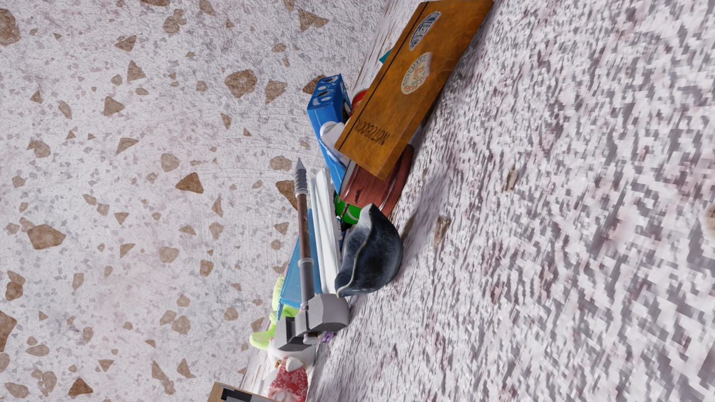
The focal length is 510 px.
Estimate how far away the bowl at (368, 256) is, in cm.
57.5
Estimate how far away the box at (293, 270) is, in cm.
102.5
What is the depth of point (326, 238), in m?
0.839
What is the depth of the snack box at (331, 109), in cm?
107.2
